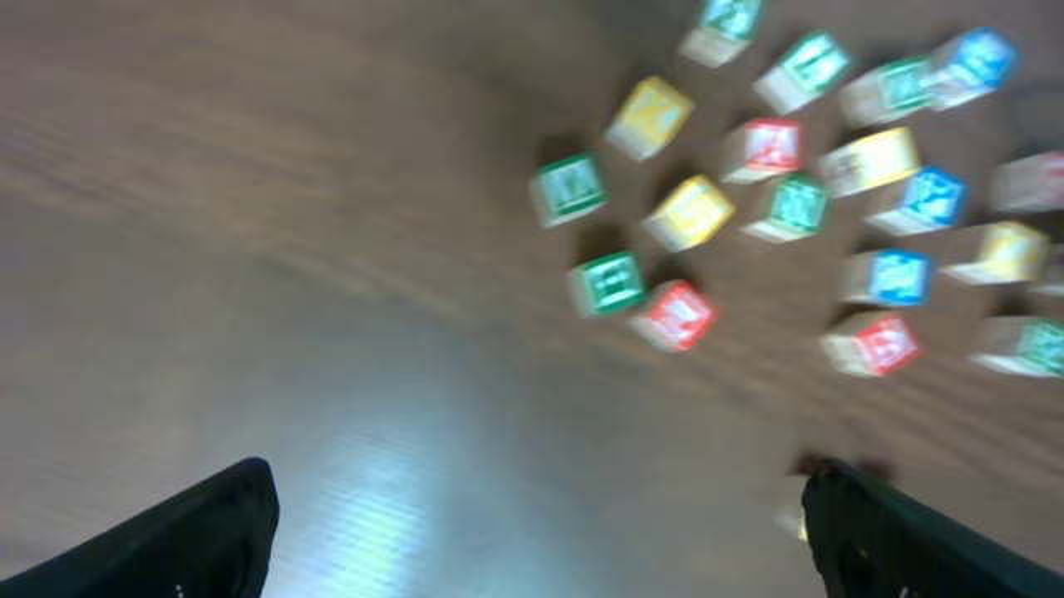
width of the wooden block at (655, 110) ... 3 cm.
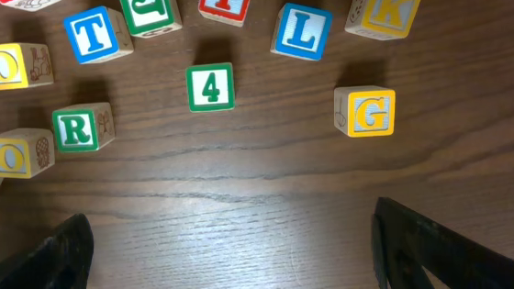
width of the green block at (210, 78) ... 3 cm.
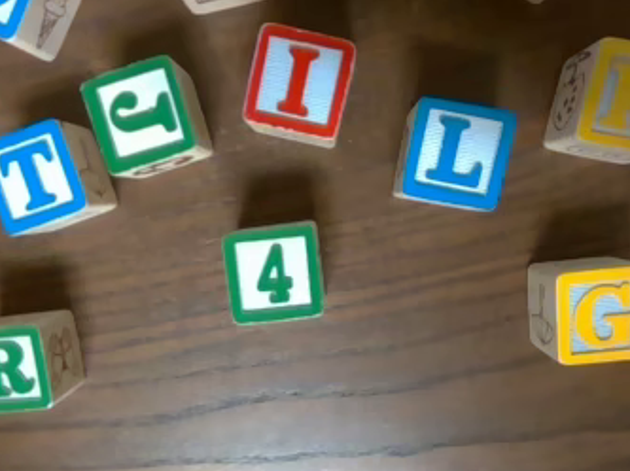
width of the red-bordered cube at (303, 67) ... 3 cm.
